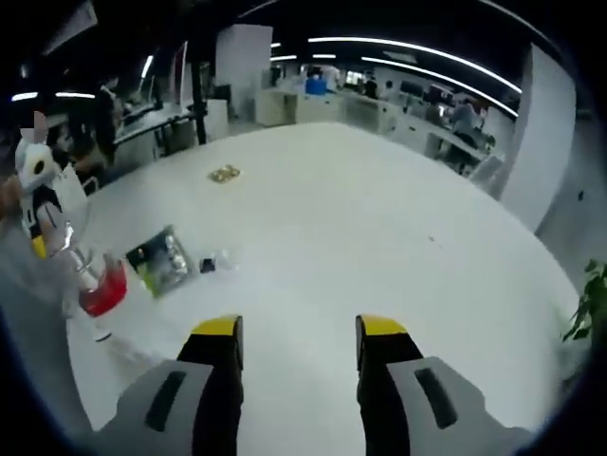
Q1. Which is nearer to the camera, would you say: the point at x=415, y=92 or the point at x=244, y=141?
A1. The point at x=244, y=141.

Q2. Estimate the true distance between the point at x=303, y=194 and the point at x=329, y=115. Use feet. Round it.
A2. 8 ft.

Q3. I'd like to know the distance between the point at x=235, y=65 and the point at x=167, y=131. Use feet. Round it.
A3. 10 ft.

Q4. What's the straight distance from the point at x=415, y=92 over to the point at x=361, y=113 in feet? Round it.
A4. 10 ft.

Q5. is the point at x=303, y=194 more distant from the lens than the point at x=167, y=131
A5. No.

